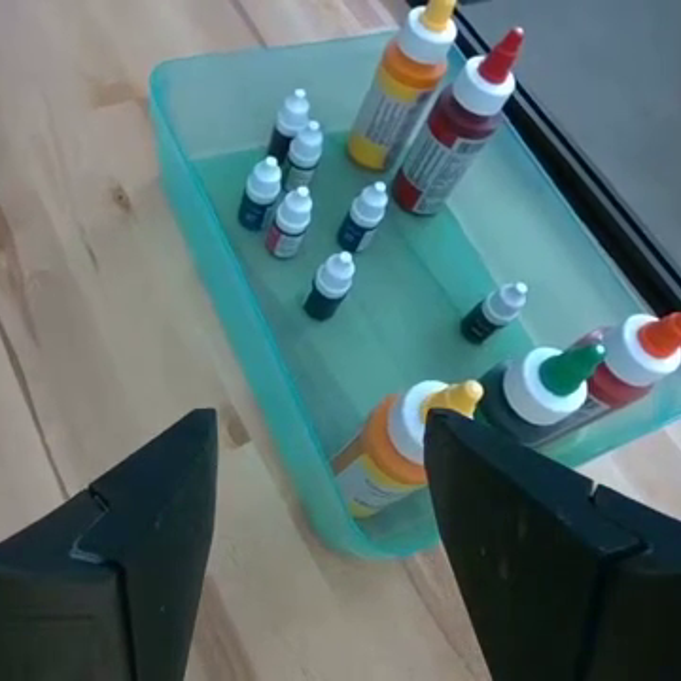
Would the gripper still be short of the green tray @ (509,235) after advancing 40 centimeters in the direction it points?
No
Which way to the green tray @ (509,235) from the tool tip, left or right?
Right, I think.
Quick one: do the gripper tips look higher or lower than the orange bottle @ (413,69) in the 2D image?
The gripper tips are lower in the 2D image.
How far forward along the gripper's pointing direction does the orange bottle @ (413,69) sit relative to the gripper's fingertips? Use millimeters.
The orange bottle @ (413,69) is 252 millimeters ahead.
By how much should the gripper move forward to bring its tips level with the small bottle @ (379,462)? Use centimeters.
9.4 centimeters forward.
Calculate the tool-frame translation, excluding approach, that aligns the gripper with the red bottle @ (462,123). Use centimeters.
Shift 8.2 centimeters right and 4.9 centimeters up.
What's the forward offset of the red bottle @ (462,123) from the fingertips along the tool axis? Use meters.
Approximately 0.237 meters.
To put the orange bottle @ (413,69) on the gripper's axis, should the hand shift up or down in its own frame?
You'd move up.
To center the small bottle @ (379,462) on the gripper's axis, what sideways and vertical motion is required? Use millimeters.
You'd move 24 millimeters right and 62 millimeters down.
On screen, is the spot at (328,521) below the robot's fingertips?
Yes.
